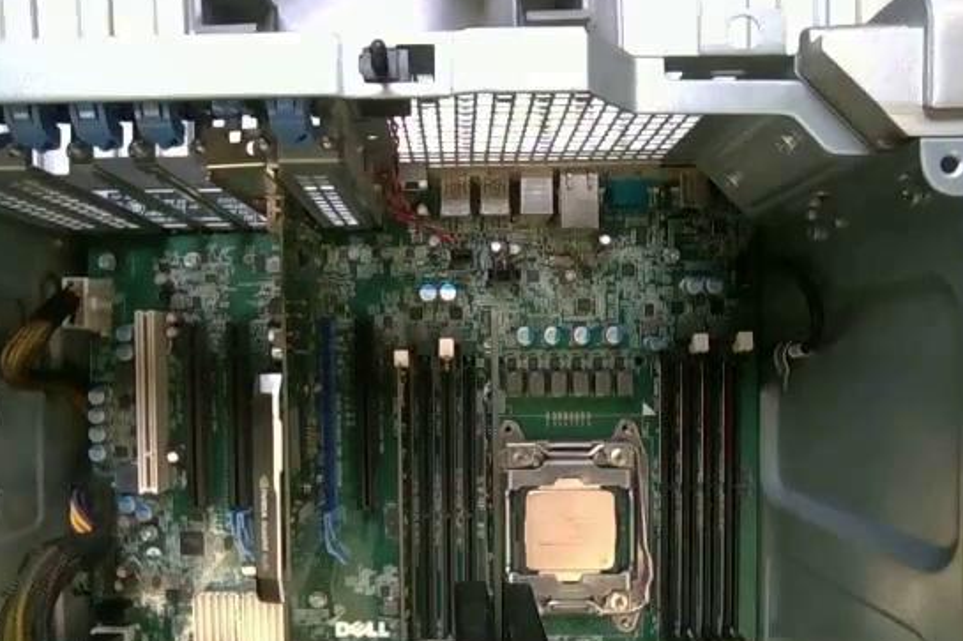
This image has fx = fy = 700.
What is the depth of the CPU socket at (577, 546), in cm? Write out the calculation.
True size: about 8.2 cm
Edge pixels: (574, 441), (580, 612)
Size in the image = sqrt((580 - 574)^2 + (612 - 441)^2) = 171 px
Distance = focal length * true size / size in the image = 700 * 8.2 / 171 = 33.6 cm
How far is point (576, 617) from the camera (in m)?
0.33
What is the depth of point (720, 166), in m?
0.27
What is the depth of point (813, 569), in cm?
28.4
